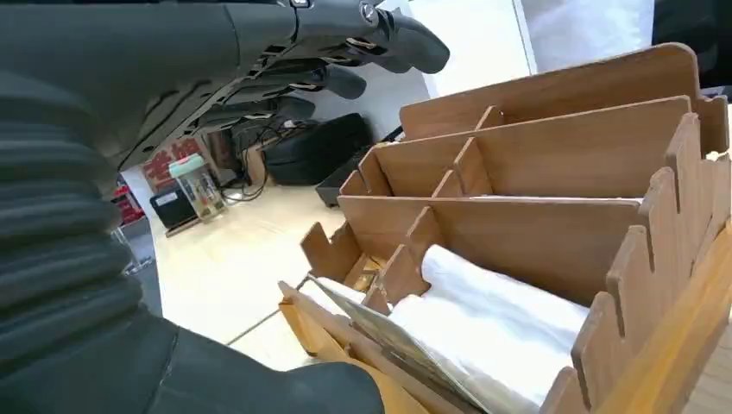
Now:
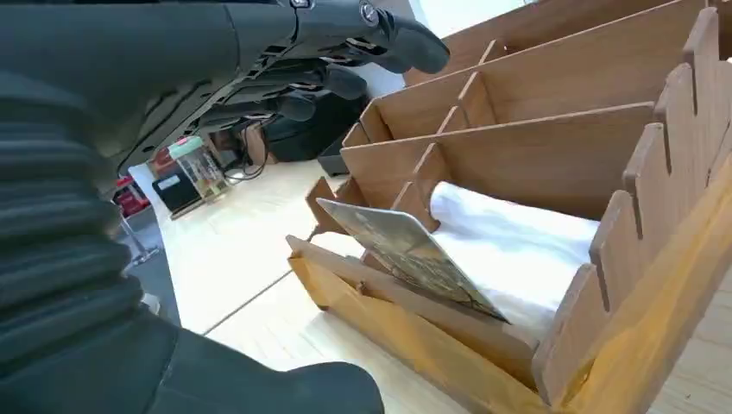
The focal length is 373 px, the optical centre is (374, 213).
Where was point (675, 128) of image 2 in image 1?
[658, 230]
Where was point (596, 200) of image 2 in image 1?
[583, 282]
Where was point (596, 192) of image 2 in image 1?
[584, 275]
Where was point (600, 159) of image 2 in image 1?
[587, 245]
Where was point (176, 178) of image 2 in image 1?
[174, 195]
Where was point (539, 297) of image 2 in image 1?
[523, 388]
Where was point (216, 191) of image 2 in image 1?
[213, 210]
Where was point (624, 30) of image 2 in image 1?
[613, 119]
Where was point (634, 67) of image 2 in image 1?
[623, 153]
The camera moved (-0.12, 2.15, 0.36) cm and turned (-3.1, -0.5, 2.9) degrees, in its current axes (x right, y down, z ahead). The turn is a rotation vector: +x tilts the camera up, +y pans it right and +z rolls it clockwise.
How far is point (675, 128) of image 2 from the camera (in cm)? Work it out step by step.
In image 1: (658, 230)
Lens distortion: small
Corrected for the turn = (658, 230) rotated by (3.1, 0.5, -2.9) degrees = (663, 195)
Parallax in y = 195 - 128 = 67 px
Pixels from centre = 195 - 213 = -18 px
Depth = (focal length * move down - pixels from centre * move ahead) / parallax = (373 * 2.15 - (-18) * 0.36) / 67 = (801.95 - (-6.48)) / 67 = 808.43 / 67 = 12.1 cm
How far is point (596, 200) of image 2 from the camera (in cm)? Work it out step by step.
In image 1: (583, 282)
Lens distortion: small
Corrected for the turn = (583, 282) rotated by (3.1, 0.5, -2.9) degrees = (588, 251)
Parallax in y = 251 - 200 = 51 px
Pixels from centre = 251 - 213 = 38 px
Depth = (focal length * move down - pixels from centre * move ahead) / parallax = (373 * 2.15 - 38 * 0.36) / 51 = (801.95 - 13.68) / 51 = 788.27 / 51 = 15.5 cm
